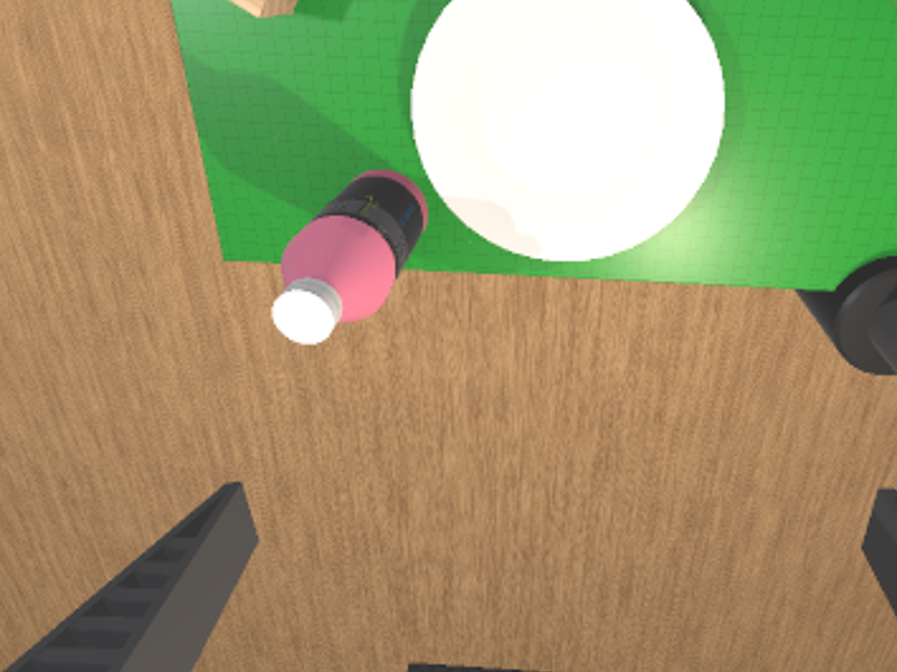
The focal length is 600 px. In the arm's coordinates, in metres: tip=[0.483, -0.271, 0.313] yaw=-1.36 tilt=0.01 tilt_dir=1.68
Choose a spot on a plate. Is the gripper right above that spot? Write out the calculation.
Plate: pixel (568, 105)
Where the gripper would land: (564, 116)
Offset right in the image: about 0.004 m
Offset up in the image: about 0.007 m
Image right, in the arm's axes = (cos(yaw), sin(yaw)) = (cos(-1.36), sin(-1.36)) = (0.209, -0.978)
Image up, in the arm's axes = (-sin(yaw), cos(yaw)) = (0.978, 0.209)
Move = offset right * image right + offset up * image up = 0.004 * (0.209, -0.978) + 0.007 * (0.978, 0.209) = (0.008, -0.002) m
Goal = tip + move = (0.483, -0.271) + (0.008, -0.002) = (0.491, -0.273) m
Length of the move = sqrt(0.008^2 + (-0.002)^2) = 0.008 m
Lined up (within 0.02 m)? 0.008 < 0.02, so yes
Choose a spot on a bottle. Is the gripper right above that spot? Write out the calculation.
Bottle: pixel (348, 254)
Where the gripper would land: (564, 116)
Offset right in the image: about -0.111 m
Offset up in the image: about -0.048 m
Image right, in the arm's axes = (cos(yaw), sin(yaw)) = (cos(-1.36), sin(-1.36)) = (0.209, -0.978)
Image up, in the arm's axes = (-sin(yaw), cos(yaw)) = (0.978, 0.209)
Move = offset right * image right + offset up * image up = -0.111 * (0.209, -0.978) + (-0.048) * (0.978, 0.209) = (-0.070, 0.099) m
Goal = tip + move = (0.483, -0.271) + (-0.070, 0.099) = (0.413, -0.172) m
Length of the move = sqrt((-0.070)^2 + 0.099^2) = 0.121 m
Lined up (within 0.02 m)? 0.121 >= 0.02, so no
